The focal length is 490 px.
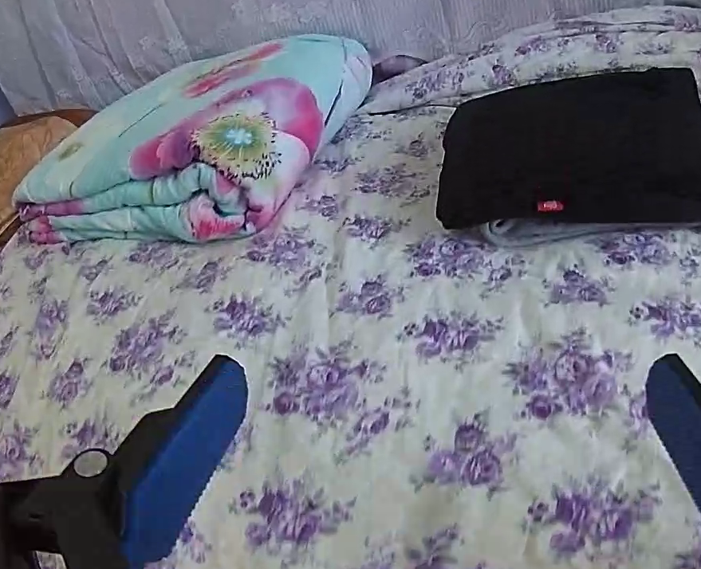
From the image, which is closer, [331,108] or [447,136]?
[447,136]

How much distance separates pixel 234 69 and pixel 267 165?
26.1 centimetres

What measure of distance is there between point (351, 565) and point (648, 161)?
39.0 cm

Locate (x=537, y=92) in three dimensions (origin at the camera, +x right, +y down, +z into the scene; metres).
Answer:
(0.194, -0.203, 0.461)

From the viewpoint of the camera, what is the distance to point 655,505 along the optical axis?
19.5 centimetres

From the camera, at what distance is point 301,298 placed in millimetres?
398

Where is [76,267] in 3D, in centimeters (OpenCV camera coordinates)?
(-31.5, -1.0, 49.8)

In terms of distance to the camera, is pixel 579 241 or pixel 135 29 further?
pixel 135 29

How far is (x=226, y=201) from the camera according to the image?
469 millimetres

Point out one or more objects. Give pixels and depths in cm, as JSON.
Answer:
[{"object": "folded turquoise flowered quilt", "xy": [212, 147], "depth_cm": 44.6}, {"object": "folded grey garment", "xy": [531, 233], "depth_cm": 40.5}, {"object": "floral bedspread", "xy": [451, 498], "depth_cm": 23.9}]

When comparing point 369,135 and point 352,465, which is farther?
point 369,135

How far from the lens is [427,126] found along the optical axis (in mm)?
632

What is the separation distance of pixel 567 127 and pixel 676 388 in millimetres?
387

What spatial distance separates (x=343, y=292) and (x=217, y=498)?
193 mm

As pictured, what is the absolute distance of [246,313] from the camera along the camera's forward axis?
0.385 meters

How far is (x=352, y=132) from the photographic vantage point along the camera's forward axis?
2.144 feet

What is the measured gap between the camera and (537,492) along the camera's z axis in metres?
0.227

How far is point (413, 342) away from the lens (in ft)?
1.112
